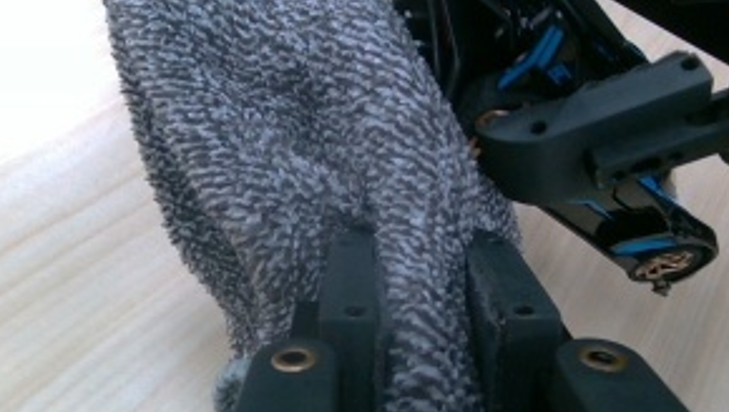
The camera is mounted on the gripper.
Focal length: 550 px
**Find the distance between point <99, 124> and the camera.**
24.6 cm.

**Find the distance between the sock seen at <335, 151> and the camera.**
10.7 cm.

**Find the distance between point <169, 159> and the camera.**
11.5 cm.

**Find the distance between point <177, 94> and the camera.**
10.4 cm.

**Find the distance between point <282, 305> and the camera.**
10.1 cm.

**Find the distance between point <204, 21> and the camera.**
10.9 cm.

